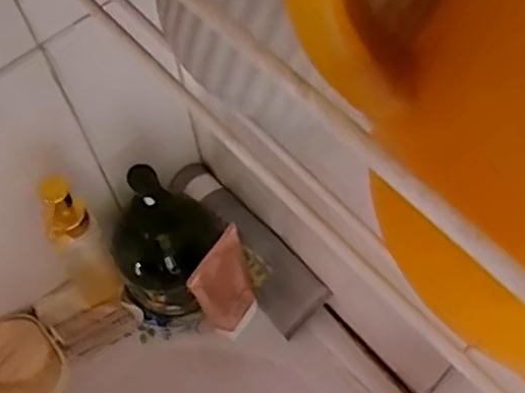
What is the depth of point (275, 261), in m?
0.542
